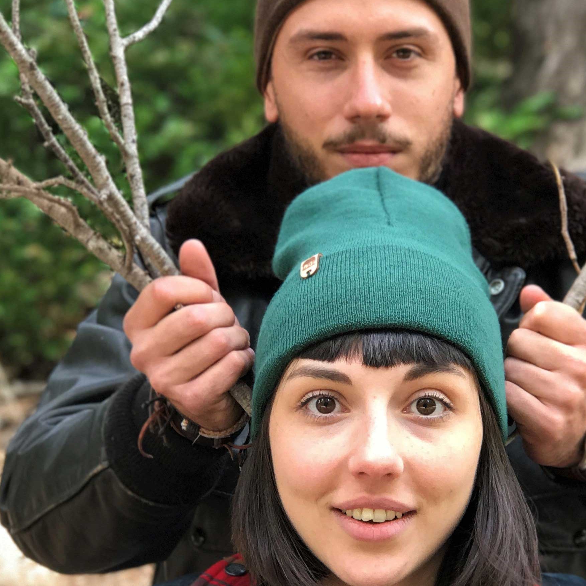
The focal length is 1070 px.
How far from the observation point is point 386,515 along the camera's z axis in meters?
1.71

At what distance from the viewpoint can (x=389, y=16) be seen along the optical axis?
2.50 meters

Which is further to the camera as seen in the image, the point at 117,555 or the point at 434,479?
the point at 117,555

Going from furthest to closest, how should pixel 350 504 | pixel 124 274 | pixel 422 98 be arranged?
pixel 422 98 → pixel 124 274 → pixel 350 504

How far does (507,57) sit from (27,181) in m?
4.80

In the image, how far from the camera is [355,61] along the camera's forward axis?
2.51 m

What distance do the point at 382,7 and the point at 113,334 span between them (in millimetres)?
1014

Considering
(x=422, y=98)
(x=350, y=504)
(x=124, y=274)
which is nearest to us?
(x=350, y=504)

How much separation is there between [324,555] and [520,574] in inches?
13.4

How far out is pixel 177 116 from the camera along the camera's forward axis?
614 centimetres

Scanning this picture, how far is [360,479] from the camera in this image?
1.67 metres

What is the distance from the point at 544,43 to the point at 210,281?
4.11 metres

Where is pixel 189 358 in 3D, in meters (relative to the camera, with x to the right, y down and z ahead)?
(-0.18, 0.11, 1.89)

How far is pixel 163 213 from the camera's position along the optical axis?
9.34 feet

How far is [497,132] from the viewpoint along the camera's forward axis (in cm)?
555

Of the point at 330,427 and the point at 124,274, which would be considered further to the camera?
the point at 124,274

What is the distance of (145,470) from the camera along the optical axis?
213 cm

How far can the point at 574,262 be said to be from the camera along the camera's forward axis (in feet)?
6.77

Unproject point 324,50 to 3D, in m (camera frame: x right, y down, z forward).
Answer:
(0.08, -0.58, 2.56)

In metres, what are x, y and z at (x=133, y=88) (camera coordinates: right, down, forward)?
(-0.72, -0.94, 4.94)

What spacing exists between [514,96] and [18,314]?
9.57 feet

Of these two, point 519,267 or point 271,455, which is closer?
point 271,455

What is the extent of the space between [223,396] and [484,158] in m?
1.05
